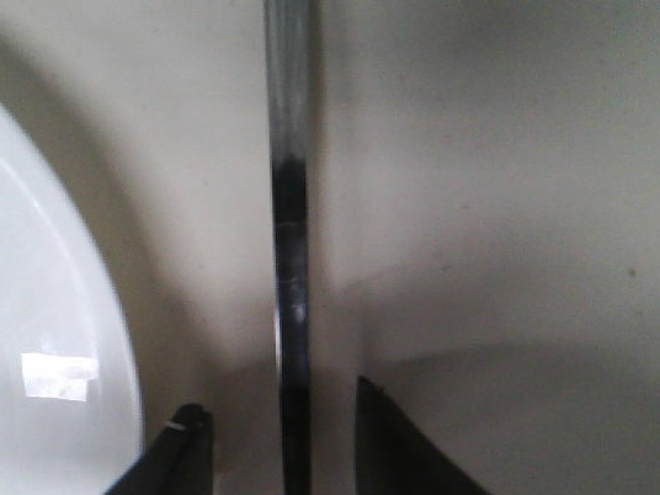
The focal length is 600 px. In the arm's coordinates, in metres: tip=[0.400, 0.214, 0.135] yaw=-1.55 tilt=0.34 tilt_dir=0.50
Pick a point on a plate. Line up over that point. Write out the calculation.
Plate: at (15, 419)
Going straight down, the gripper lands at: (300, 427)
Offset right in the image ≈ -0.061 m
Offset up in the image ≈ 0.002 m
Image right, in the arm's axes = (cos(yaw), sin(yaw)) = (cos(-1.55), sin(-1.55)) = (0.021, -1.000)
Image up, in the arm's axes = (-sin(yaw), cos(yaw)) = (1.000, 0.021)
Move = offset right × image right + offset up × image up = -0.061 × (0.021, -1.000) + 0.002 × (1.000, 0.021) = (0.001, 0.061) m
Goal = tip + move = (0.400, 0.214) + (0.001, 0.061) = (0.401, 0.275) m
Distance to move = √(0.001² + 0.061²) = 0.061 m
Lined up to begin with (within 0.02 m)? 0.061 ≥ 0.02, so no
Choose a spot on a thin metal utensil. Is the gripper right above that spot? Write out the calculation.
Thin metal utensil: at (286, 249)
Going straight down, the gripper lands at: (300, 427)
Offset right in the image ≈ -0.001 m
Offset up in the image ≈ 0.038 m
Image right, in the arm's axes = (cos(yaw), sin(yaw)) = (cos(-1.55), sin(-1.55)) = (0.021, -1.000)
Image up, in the arm's axes = (-sin(yaw), cos(yaw)) = (1.000, 0.021)
Move = offset right × image right + offset up × image up = -0.001 × (0.021, -1.000) + 0.038 × (1.000, 0.021) = (0.038, 0.002) m
Goal = tip + move = (0.400, 0.214) + (0.038, 0.002) = (0.438, 0.216) m
Distance to move = √(0.038² + 0.002²) = 0.038 m
Lined up (within 0.02 m)? 0.038 ≥ 0.02, so no
